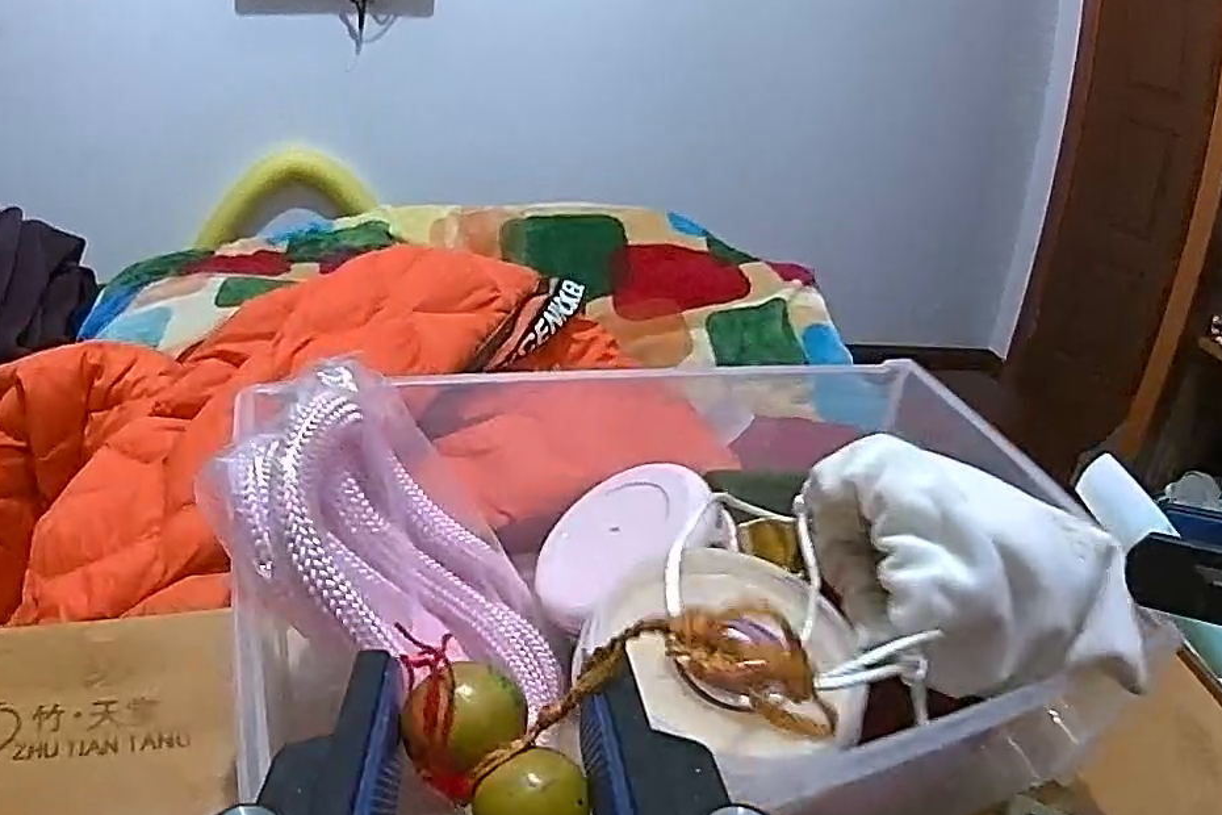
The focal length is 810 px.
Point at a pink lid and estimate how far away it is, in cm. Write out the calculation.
Position in the image: (631, 518)
Edge pixels: (540, 598), (688, 468)
Apparent span = sqrt((688 - 540)**2 + (598 - 468)**2) = 197 px
Physical span ~ 5.8 cm
Distance = focal length * physical span / apparent span = 810 * 5.8 / 197 = 23.8 cm
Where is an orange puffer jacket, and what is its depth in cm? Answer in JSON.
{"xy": [76, 518], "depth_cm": 32.0}
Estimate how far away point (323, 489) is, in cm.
17.5
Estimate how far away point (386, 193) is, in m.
1.71
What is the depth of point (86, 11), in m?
1.32
